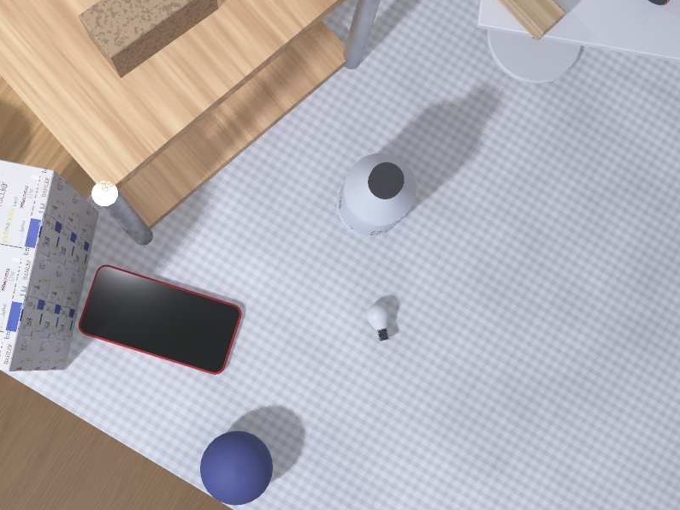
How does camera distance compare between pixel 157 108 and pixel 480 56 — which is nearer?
pixel 157 108

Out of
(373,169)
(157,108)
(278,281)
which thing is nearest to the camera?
(157,108)

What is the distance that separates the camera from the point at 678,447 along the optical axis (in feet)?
3.15

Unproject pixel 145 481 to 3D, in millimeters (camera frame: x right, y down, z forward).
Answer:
(-348, 406, 1736)

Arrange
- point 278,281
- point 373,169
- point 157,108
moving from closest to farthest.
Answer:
1. point 157,108
2. point 373,169
3. point 278,281

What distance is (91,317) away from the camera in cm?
92.0

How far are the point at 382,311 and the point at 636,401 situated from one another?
272mm

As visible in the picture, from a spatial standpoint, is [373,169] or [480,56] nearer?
[373,169]

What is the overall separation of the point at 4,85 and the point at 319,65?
30.8cm

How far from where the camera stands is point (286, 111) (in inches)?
37.55

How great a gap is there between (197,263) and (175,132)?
0.25 metres

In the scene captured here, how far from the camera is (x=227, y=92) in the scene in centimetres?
72.6

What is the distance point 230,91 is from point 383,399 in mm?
361

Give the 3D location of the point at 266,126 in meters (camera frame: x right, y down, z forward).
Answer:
(-0.072, -0.126, 0.945)

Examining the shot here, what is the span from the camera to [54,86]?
28.09 inches

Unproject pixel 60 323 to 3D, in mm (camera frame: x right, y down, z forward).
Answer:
(-248, 61, 859)

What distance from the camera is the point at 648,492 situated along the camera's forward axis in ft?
3.13

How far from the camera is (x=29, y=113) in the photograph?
944 mm

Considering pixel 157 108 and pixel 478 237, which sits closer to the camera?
pixel 157 108

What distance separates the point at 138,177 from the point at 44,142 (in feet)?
0.33

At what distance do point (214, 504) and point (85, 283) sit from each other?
91.4 centimetres

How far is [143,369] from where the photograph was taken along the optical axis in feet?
3.04

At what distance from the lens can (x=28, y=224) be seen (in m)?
0.73
